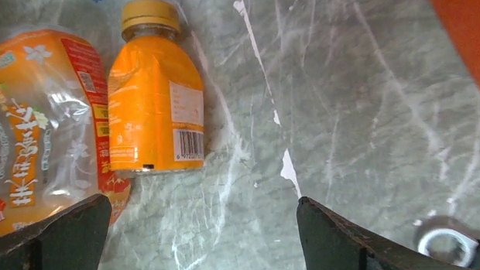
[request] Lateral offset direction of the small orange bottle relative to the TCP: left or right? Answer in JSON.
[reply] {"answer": "left"}
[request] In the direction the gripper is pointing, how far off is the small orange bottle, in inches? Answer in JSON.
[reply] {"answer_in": 3.3}
